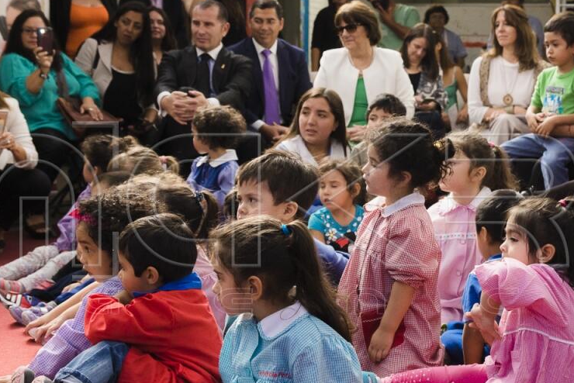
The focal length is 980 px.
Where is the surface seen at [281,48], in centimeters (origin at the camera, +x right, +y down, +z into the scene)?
(-3, -85, 590)

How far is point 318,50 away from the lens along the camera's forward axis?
27.7ft

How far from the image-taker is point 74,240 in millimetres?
4734

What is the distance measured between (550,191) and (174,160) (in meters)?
1.77

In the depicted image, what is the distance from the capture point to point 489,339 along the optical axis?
2.96 meters

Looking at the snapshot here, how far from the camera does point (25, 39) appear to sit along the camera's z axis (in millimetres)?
6022

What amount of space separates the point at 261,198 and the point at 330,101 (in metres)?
1.34

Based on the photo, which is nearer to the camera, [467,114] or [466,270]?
[466,270]

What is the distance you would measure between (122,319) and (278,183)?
0.93m

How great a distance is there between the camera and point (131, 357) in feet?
8.64

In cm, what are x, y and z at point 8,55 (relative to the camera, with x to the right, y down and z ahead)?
(-166, -81, 601)

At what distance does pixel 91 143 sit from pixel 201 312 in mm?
2345

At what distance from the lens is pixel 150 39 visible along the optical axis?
610 cm

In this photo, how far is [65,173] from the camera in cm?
596

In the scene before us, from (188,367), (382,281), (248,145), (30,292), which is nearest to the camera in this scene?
(188,367)

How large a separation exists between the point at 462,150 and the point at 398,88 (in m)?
1.57

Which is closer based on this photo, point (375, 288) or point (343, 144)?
point (375, 288)

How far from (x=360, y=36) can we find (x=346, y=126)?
659 millimetres

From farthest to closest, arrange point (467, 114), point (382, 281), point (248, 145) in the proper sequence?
point (467, 114)
point (248, 145)
point (382, 281)

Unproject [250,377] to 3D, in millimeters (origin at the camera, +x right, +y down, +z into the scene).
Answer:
(-91, 460, 2445)

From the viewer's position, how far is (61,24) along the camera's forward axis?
651cm

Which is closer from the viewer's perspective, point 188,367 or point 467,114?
point 188,367

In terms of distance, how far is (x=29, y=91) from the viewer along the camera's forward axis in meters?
5.97
